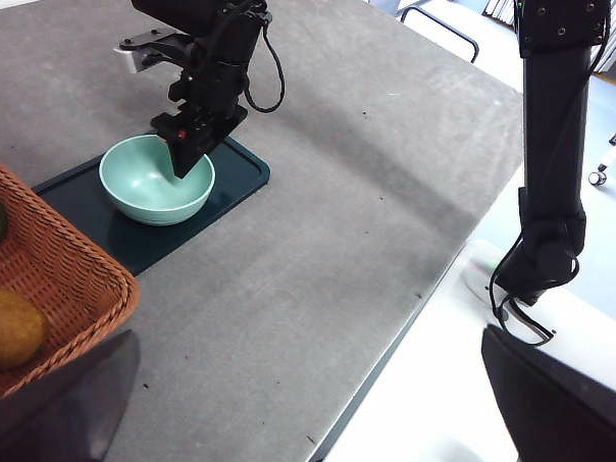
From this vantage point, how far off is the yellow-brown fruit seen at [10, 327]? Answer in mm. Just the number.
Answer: 381
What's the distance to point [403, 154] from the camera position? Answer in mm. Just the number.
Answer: 741
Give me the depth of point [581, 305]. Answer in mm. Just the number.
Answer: 611
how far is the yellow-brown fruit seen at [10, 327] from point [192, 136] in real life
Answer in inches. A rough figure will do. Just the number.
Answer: 10
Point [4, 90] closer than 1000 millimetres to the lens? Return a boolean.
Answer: true
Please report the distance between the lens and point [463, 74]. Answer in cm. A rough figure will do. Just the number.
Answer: 96
